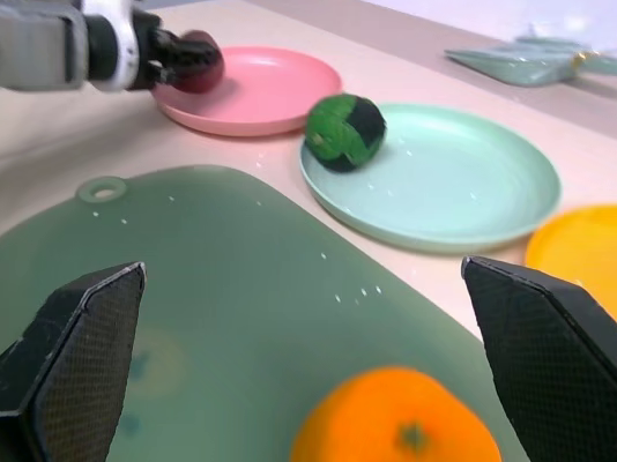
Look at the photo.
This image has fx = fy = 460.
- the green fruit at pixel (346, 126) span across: 6.2 centimeters
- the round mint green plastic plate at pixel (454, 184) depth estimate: 35.4 centimeters
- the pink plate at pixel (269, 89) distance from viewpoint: 48.3 centimeters
